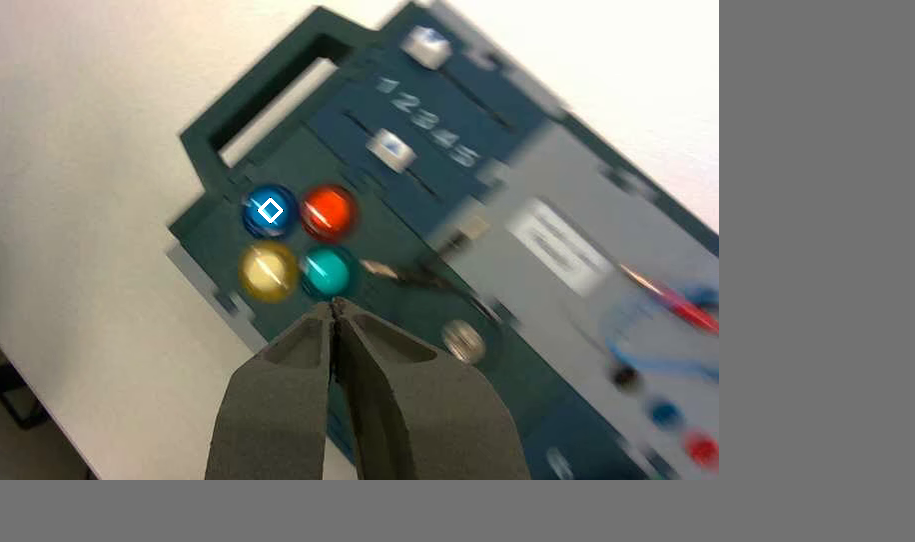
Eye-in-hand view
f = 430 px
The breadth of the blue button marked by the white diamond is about 30mm.
